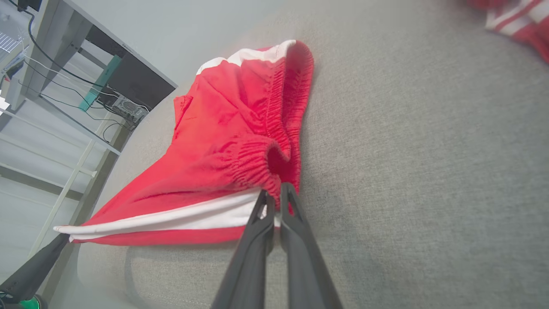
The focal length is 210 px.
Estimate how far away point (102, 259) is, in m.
0.367
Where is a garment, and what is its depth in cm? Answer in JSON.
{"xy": [185, 204], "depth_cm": 18.2}
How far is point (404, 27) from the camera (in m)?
0.167
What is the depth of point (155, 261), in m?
0.266
